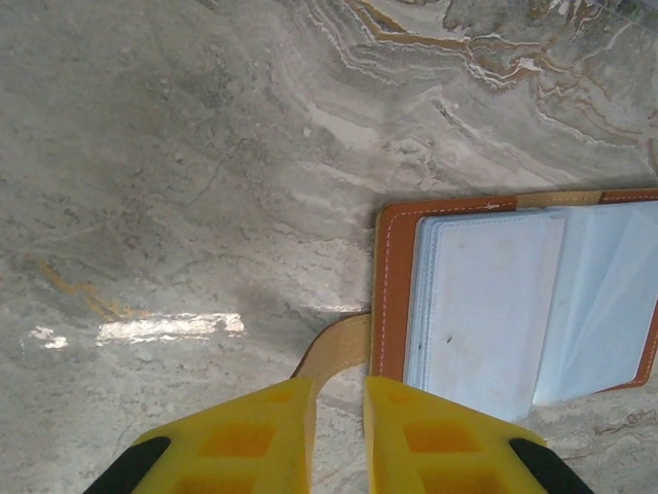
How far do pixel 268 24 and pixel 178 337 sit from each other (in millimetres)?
97

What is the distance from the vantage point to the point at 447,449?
2.73 inches

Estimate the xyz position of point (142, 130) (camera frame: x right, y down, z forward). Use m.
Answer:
(-0.051, -0.031, 0.107)

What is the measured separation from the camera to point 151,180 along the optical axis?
11.2 centimetres

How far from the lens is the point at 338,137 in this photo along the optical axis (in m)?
0.126

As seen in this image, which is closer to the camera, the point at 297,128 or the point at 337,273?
the point at 297,128

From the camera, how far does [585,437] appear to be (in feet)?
0.751

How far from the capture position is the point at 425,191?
143 mm

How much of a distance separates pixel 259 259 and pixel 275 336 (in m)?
0.029

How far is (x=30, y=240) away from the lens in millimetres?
106

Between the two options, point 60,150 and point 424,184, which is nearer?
point 60,150

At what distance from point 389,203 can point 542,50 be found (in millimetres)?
78

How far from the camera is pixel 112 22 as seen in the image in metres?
0.098

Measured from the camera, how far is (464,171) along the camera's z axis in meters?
0.146

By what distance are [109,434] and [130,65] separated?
0.373 feet

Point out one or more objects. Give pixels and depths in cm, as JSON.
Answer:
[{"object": "card holder", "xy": [494, 298], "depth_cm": 15.4}]

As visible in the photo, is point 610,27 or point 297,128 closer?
point 297,128

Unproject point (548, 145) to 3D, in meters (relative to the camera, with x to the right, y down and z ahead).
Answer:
(0.083, -0.040, 0.155)
